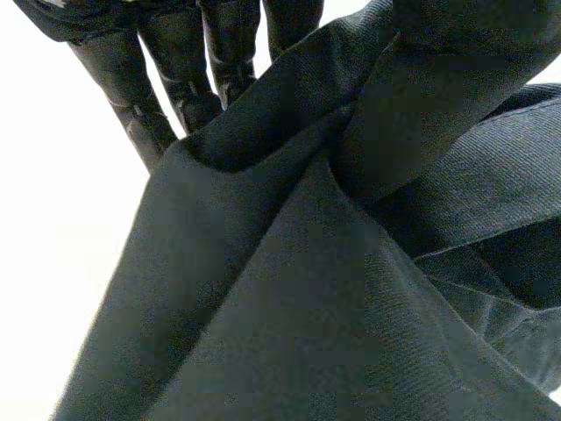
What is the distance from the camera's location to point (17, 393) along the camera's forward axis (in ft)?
1.533

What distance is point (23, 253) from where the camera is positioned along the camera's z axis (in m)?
0.502

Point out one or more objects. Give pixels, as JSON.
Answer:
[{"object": "cloth", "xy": [307, 290]}]
